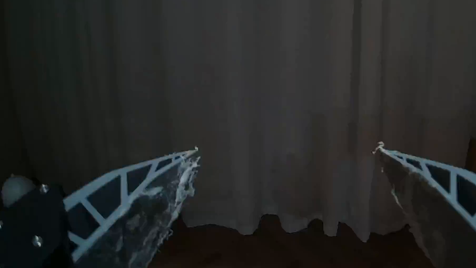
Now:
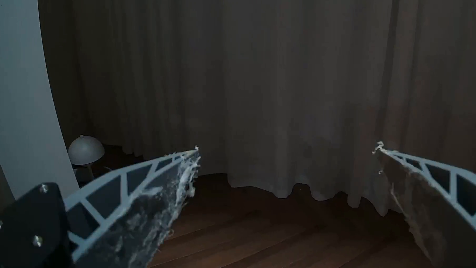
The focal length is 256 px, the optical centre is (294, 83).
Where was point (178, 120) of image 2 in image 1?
[118, 153]
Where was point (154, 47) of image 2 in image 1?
[85, 68]
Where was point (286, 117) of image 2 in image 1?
[244, 139]
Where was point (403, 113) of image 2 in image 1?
[376, 123]
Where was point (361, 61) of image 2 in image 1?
[324, 67]
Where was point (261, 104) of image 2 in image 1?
[213, 126]
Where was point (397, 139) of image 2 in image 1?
[372, 152]
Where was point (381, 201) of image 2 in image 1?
[362, 225]
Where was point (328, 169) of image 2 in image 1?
[298, 196]
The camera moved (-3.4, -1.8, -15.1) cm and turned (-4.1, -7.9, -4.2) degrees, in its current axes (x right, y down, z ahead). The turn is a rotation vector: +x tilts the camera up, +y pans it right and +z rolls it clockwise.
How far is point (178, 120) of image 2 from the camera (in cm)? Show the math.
Same point in image 1: (118, 153)
Lens distortion: too large to triangulate
Estimated depth ~ 132.0 cm
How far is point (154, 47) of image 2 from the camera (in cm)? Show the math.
Same point in image 1: (85, 68)
Lens distortion: too large to triangulate
Estimated depth ~ 122.1 cm
